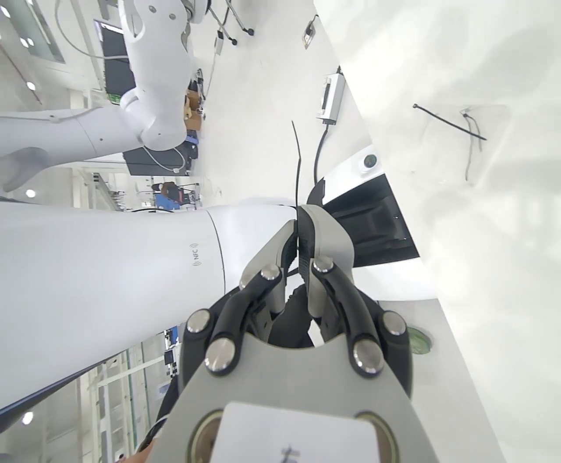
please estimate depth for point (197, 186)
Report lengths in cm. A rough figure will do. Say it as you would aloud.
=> four hundred eighty-five centimetres
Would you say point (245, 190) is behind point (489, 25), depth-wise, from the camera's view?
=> yes
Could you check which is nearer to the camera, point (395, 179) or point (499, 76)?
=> point (499, 76)
